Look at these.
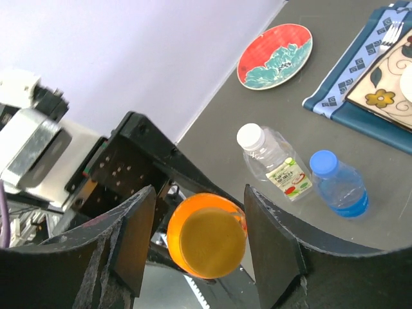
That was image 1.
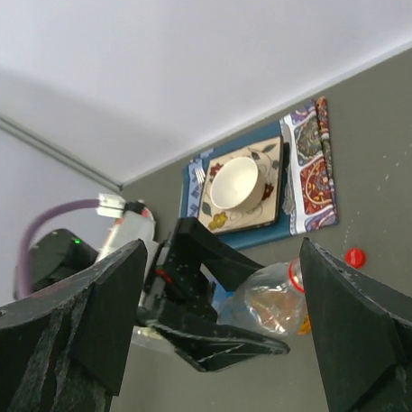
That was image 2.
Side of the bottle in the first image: right.
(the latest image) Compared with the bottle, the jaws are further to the left in the image.
